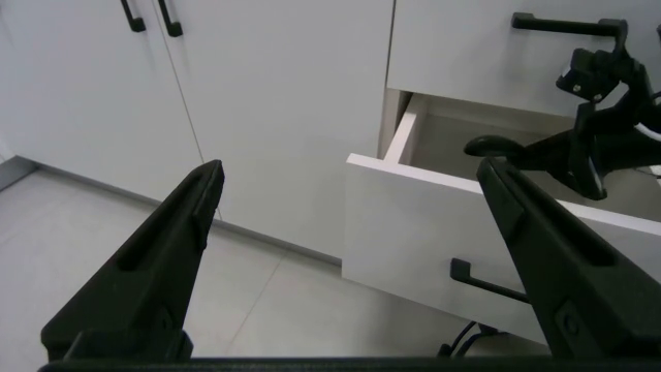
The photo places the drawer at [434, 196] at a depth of thirty-three centimetres.
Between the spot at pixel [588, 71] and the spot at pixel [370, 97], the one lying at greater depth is the spot at pixel [370, 97].
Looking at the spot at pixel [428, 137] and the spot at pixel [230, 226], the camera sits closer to the spot at pixel [428, 137].
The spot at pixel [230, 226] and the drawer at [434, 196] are sixty-six centimetres apart.
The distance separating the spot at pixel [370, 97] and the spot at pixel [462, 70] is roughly twelve centimetres.
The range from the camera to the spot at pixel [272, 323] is seventy-three centimetres.
